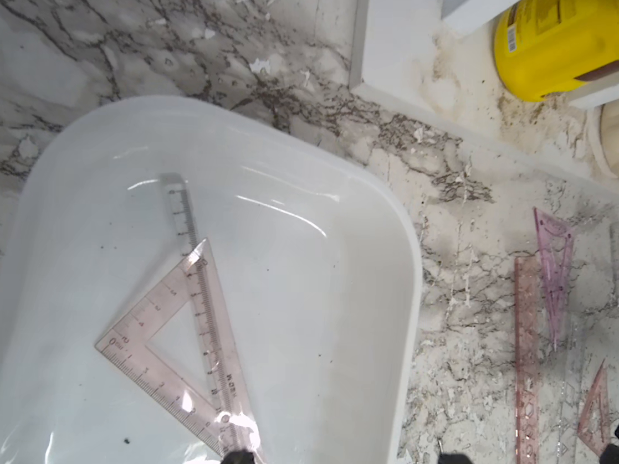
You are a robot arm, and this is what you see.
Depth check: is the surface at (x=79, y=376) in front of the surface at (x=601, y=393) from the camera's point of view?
yes
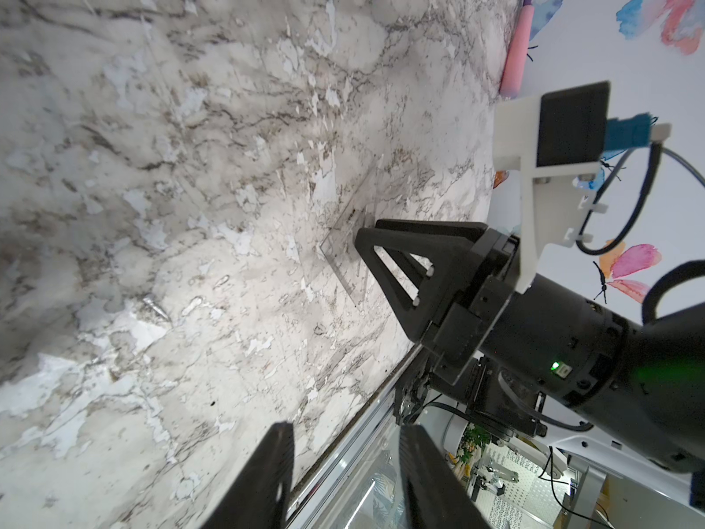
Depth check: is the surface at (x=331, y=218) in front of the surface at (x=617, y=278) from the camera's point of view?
yes
